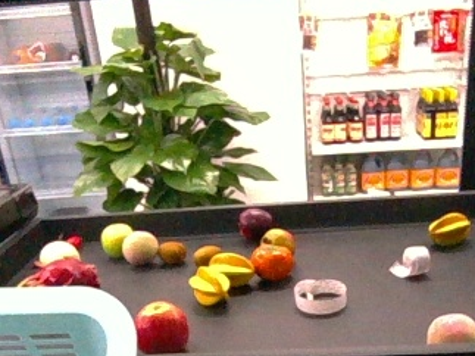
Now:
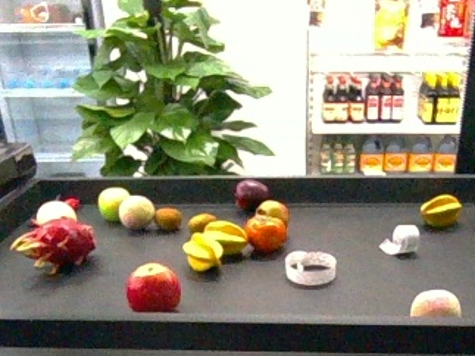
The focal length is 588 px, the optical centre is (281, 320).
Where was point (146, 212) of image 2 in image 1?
[150, 247]
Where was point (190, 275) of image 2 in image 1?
[197, 311]
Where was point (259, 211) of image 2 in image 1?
[264, 240]
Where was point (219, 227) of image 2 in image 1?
[225, 259]
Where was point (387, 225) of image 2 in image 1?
[395, 247]
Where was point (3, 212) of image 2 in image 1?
[6, 254]
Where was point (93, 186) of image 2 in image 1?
[95, 223]
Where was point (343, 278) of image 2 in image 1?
[354, 306]
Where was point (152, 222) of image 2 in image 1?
[156, 257]
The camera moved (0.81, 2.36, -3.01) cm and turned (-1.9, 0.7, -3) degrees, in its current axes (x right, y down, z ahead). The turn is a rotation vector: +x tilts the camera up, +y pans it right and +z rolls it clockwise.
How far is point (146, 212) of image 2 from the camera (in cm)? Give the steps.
Match in image 1: (150, 247)
Lens distortion: small
Corrected for the turn = (150, 247) rotated by (1.9, -0.7, 3) degrees = (146, 220)
Shift in y = 220 - 212 = 8 px, too small to triangulate
Depth by eye ~ 139.2 cm
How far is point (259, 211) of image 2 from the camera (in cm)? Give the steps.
Match in image 1: (264, 240)
Lens distortion: small
Corrected for the turn = (264, 240) rotated by (1.9, -0.7, 3) degrees = (261, 219)
Shift in y = 219 - 211 = 8 px, too small to triangulate
Depth by eye ~ 133.4 cm
